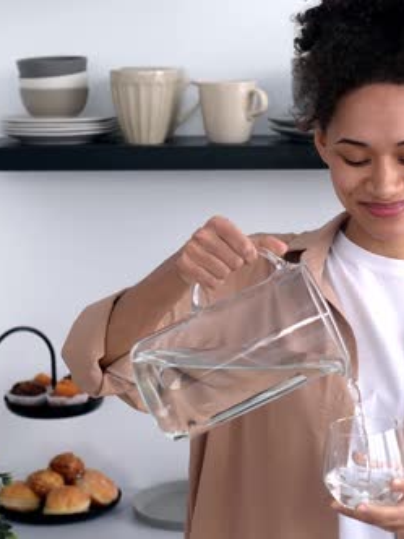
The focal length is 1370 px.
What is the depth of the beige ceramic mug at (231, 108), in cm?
221.9
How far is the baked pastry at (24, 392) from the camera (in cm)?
227.0
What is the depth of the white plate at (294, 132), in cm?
223.8
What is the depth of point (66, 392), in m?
2.240
